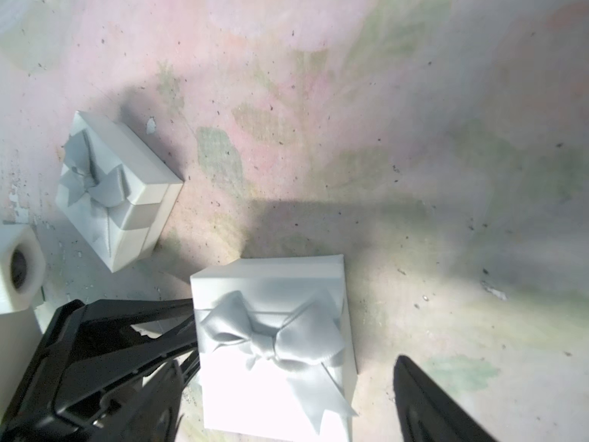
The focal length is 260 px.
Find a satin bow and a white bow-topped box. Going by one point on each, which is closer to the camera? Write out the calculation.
Satin bow: at (307, 341), depth ≈ 10.8 cm
White bow-topped box: at (119, 188), depth ≈ 15.4 cm
Compare the depths: 10.8 < 15.4
Answer: satin bow
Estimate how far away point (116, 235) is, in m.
0.168
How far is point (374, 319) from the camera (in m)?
0.143
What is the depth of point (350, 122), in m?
0.132
